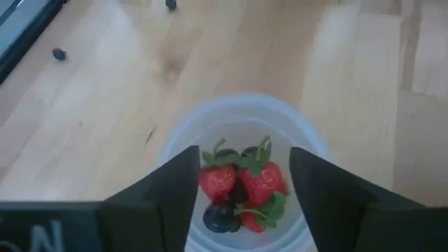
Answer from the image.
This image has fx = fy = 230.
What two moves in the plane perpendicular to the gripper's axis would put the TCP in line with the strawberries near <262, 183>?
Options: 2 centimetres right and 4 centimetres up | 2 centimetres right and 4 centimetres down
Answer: 2 centimetres right and 4 centimetres down
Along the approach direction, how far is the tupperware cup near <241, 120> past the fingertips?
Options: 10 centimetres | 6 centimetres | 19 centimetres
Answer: 6 centimetres
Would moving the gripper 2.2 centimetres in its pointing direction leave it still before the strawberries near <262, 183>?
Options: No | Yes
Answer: Yes
